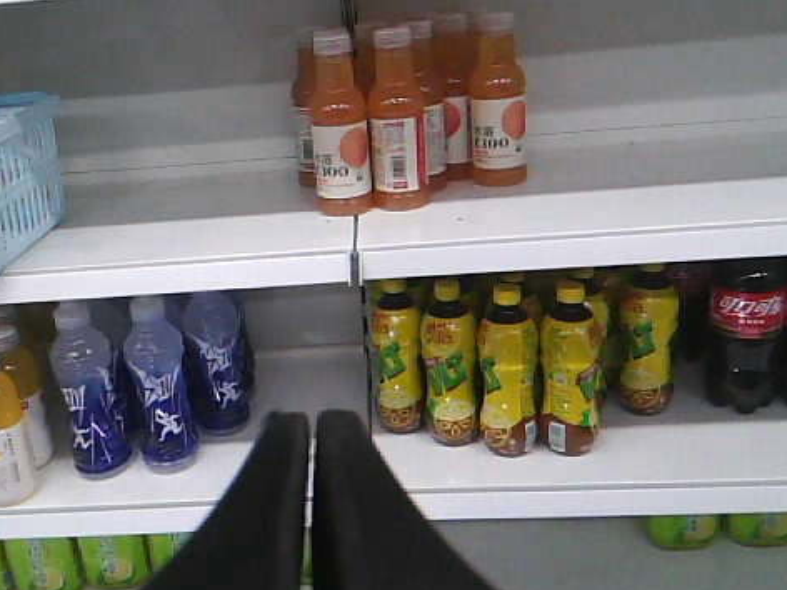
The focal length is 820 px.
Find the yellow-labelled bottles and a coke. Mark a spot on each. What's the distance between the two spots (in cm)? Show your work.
Yellow-labelled bottles: at (499, 359), depth ≈ 94.1 cm
Coke: at (747, 327), depth ≈ 97.5 cm
Gap across the image ≈ 29.9 cm
Depth gap = 97.5 − 94.1 = 3.4 cm
Distance = √(gap across the image² + depth gap²) = √(29.9² + 3.4²) = 30.1 cm
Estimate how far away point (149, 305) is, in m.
0.97
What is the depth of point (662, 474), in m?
0.93
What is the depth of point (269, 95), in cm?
113.7
